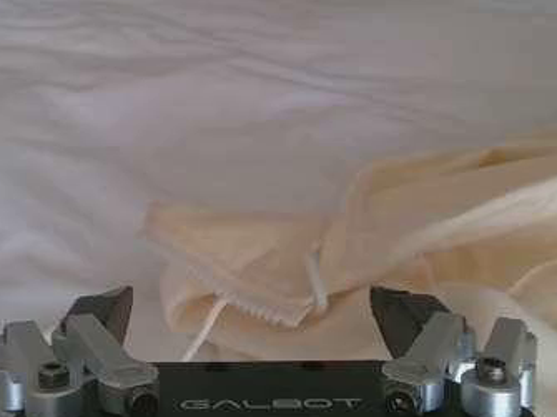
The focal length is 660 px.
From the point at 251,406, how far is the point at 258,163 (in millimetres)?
299

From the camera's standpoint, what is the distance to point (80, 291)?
0.319m

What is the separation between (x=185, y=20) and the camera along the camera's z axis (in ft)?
2.361

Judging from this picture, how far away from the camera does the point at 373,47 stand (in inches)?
24.06

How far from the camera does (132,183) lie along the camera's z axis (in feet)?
1.327

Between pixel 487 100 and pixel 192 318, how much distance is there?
35.0 cm

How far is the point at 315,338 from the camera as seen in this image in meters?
0.248

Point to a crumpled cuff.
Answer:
(238, 269)

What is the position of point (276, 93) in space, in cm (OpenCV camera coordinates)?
(-0.2, -8.9, 50.3)

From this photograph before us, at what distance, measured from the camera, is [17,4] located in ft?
2.749

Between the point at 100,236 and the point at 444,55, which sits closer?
the point at 100,236

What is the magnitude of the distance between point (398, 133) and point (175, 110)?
16.2cm

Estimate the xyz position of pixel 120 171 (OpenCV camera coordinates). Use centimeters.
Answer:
(-10.2, -2.4, 41.5)

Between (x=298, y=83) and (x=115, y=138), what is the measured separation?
0.518 feet

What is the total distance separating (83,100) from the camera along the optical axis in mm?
497

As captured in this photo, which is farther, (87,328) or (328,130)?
(328,130)

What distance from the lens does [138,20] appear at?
0.697 m

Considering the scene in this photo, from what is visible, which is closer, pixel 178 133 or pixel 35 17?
pixel 178 133
